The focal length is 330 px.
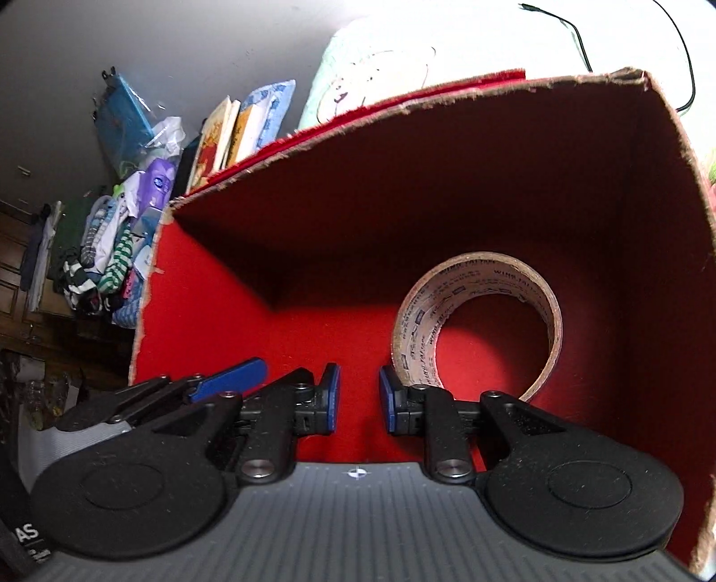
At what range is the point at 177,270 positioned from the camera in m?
0.224

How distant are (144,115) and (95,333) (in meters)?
0.818

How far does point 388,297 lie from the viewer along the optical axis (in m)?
0.247

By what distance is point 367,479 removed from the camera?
0.176 feet

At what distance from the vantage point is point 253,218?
22.2 centimetres

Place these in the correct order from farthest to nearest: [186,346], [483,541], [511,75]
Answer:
[186,346] → [511,75] → [483,541]

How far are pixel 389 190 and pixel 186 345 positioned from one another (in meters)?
0.183

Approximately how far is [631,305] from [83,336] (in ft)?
4.797

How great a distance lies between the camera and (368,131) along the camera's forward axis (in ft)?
0.438

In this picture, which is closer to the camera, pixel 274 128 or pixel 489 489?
pixel 489 489

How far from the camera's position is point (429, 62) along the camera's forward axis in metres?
0.304

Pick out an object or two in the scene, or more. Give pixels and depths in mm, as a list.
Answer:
- red cardboard box [223, 291]: 262 mm

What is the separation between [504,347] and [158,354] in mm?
235

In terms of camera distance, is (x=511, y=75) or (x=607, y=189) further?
(x=607, y=189)

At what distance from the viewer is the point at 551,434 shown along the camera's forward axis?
0.061m

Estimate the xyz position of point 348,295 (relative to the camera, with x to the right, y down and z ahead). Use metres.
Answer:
(-0.008, 0.005, 0.267)

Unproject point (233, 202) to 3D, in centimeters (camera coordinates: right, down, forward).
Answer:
(-8.1, -5.6, 20.1)

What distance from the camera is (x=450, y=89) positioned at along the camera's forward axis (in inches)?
4.37
